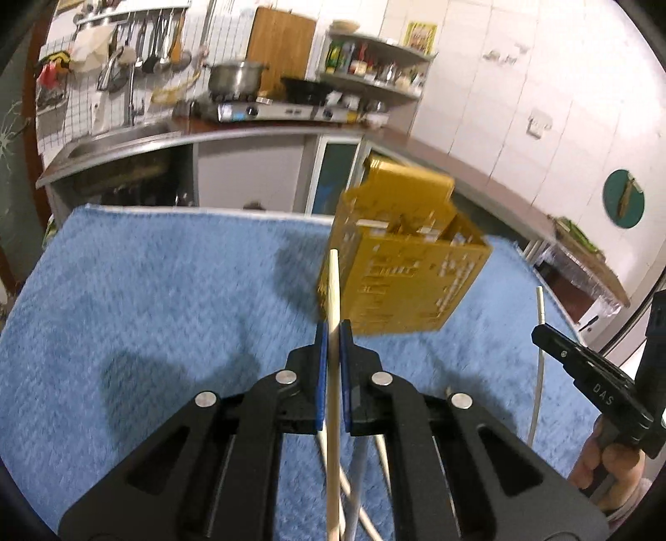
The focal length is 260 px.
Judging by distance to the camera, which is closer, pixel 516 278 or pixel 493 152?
pixel 516 278

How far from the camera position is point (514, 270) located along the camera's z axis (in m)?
0.486

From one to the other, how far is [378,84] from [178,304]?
1670mm

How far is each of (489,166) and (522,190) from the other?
0.868ft

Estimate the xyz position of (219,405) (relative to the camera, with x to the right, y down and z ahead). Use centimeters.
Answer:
(-3.4, 4.3, 6.4)

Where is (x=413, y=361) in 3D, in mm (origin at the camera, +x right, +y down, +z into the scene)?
(89, 106, 259)

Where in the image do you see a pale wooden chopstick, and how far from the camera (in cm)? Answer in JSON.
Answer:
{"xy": [333, 291], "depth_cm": 13.7}

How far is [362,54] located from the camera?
4.086 ft

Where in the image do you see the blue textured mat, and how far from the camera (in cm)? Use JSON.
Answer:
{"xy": [167, 291], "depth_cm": 24.8}

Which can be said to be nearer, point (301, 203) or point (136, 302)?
point (136, 302)

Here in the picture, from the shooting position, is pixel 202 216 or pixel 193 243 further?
pixel 202 216

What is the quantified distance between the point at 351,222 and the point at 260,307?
138 millimetres

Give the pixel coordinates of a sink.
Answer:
(121, 142)

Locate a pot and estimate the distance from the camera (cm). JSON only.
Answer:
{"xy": [237, 79], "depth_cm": 81.7}

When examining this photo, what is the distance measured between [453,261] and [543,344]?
4.65 inches

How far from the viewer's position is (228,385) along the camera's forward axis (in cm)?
19.5

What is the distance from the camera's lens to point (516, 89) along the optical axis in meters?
0.976

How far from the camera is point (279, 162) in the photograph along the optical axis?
44.08 inches

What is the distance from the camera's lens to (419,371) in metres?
0.250

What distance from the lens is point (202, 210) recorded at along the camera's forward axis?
378 millimetres

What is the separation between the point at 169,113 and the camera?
963mm

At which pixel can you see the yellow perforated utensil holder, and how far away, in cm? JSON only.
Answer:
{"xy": [400, 266], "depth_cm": 21.2}
